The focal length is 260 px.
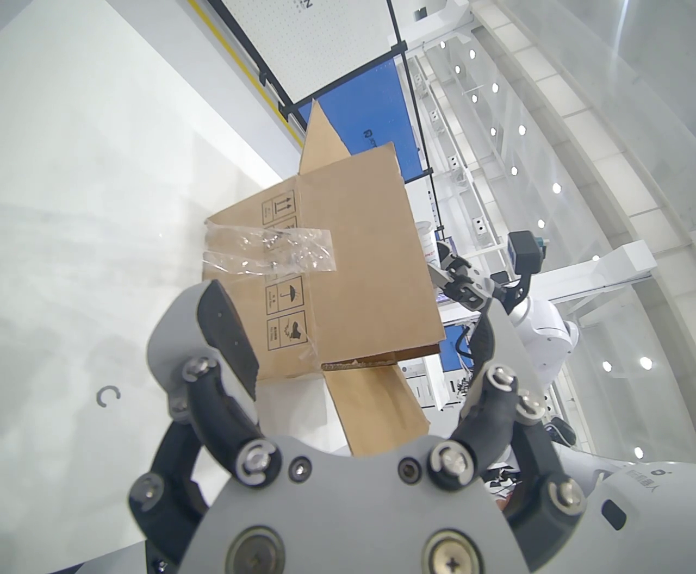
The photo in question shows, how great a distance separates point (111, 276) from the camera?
0.804 ft

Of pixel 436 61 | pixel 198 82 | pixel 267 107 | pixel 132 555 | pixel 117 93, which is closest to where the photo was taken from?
pixel 132 555

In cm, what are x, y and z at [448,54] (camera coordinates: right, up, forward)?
(249.7, 628.9, 666.0)

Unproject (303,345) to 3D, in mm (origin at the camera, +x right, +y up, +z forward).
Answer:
(-53, -60, 265)

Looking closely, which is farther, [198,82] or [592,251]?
[592,251]

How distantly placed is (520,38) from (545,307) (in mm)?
7428

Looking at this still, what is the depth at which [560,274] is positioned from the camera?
13.937ft

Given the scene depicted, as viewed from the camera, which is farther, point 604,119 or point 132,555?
point 604,119

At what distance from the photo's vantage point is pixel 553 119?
471.0 centimetres

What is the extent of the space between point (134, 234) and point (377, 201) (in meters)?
0.272

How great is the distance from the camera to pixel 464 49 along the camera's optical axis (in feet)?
20.080

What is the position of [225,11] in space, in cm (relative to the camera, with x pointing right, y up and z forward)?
(-88.7, 188.2, 162.1)

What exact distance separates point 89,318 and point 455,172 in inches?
287.93

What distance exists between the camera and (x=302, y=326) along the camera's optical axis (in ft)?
0.889

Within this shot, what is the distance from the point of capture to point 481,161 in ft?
21.340

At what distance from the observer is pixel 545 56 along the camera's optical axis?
459.8 centimetres

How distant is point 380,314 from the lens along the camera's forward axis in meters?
0.253

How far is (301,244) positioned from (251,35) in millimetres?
2425

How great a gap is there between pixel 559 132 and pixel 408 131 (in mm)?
4131

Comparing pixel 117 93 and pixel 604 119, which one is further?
pixel 604 119

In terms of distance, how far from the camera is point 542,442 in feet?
0.238

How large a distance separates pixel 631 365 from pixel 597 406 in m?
1.117

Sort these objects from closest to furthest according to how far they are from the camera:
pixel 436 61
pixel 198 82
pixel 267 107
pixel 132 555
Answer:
pixel 132 555
pixel 198 82
pixel 267 107
pixel 436 61
